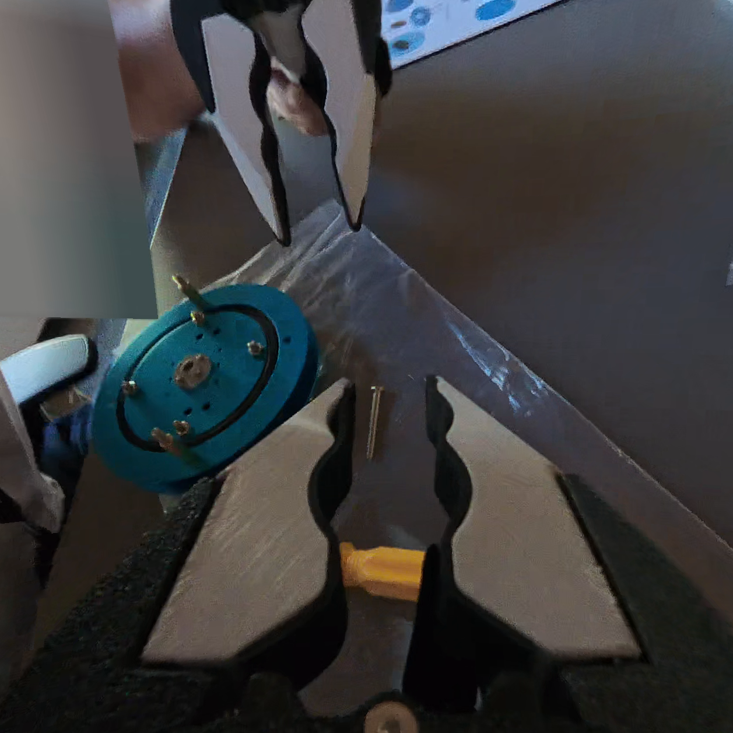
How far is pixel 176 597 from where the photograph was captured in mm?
68

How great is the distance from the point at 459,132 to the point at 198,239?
20.3cm

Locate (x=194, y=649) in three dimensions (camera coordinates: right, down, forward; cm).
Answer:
(-2.3, 3.9, 6.1)

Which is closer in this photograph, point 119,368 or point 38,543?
point 119,368

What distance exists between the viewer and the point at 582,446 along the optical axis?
0.580 feet

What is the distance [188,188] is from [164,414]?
10.57 inches

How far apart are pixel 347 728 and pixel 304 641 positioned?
0.065 ft

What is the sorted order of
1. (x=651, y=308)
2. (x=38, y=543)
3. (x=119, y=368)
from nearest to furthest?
(x=651, y=308)
(x=119, y=368)
(x=38, y=543)

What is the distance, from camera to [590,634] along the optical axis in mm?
59

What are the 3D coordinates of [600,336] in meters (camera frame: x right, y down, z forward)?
(0.104, -0.012, 0.206)

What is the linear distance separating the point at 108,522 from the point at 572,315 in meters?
0.248

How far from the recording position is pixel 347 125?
0.766 ft

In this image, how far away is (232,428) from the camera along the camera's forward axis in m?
0.211

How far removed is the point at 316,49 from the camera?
0.779 ft

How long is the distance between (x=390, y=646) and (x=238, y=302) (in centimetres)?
19.0

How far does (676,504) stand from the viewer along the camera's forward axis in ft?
0.500

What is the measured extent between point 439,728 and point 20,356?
0.636 meters

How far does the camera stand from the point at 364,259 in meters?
0.295

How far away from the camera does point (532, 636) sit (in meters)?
0.059

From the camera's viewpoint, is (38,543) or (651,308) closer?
(651,308)

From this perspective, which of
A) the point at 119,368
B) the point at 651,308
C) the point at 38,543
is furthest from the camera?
the point at 38,543

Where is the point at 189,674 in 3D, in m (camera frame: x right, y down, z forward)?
(-0.023, 0.040, 0.057)
